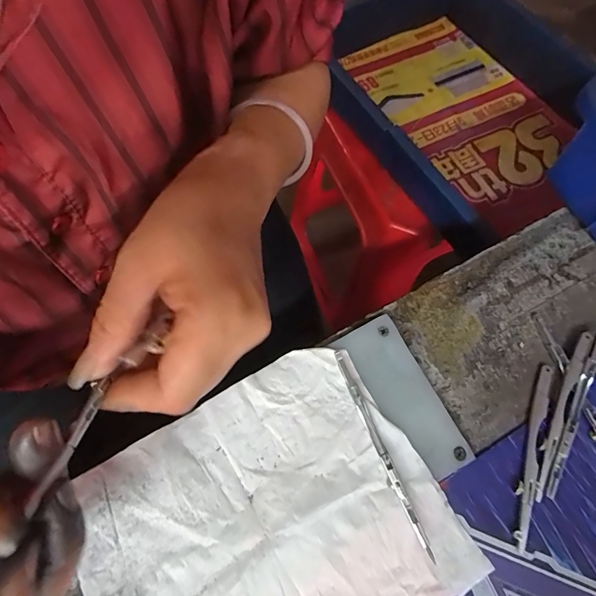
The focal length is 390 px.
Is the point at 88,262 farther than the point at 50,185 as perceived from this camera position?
Yes

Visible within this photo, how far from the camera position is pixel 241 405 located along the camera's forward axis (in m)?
0.218

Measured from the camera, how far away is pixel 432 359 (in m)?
0.243

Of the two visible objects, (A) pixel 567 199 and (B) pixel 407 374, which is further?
(A) pixel 567 199

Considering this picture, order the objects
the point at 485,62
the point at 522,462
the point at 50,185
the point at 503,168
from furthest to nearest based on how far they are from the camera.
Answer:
the point at 485,62
the point at 503,168
the point at 522,462
the point at 50,185

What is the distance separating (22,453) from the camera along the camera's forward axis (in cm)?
14.3

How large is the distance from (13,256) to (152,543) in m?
0.165

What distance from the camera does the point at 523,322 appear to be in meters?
0.252

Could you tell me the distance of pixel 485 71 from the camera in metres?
0.580

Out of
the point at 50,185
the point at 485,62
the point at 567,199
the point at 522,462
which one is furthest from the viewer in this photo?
the point at 485,62

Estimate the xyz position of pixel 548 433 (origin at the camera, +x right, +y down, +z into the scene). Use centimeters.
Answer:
(14.1, 7.6, 22.2)

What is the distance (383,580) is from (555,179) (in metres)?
0.277

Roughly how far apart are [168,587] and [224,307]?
0.142m

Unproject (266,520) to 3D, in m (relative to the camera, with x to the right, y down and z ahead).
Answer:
(-0.016, 0.112, 0.199)

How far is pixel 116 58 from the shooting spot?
18.8cm

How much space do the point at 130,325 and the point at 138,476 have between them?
8.8 cm

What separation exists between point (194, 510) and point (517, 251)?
0.256 metres

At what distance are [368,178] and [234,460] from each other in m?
0.406

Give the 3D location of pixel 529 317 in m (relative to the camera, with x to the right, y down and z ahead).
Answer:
(0.149, 0.013, 0.253)

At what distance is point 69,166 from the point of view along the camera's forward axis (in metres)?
0.199

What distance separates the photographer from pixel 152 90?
204 mm

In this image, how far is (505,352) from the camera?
0.805ft

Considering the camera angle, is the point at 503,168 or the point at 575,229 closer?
the point at 575,229
